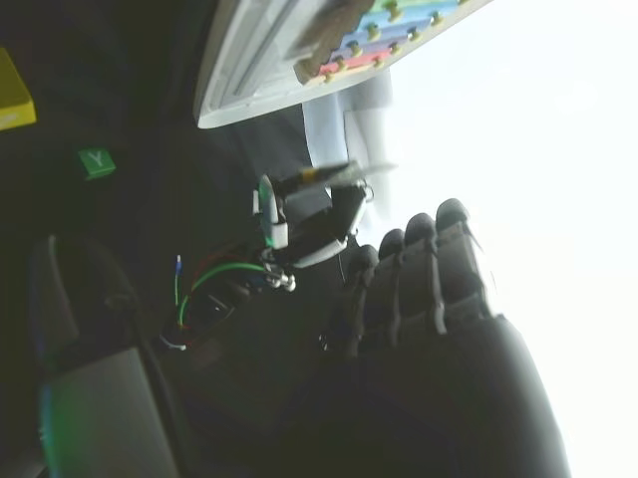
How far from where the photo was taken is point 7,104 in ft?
0.44
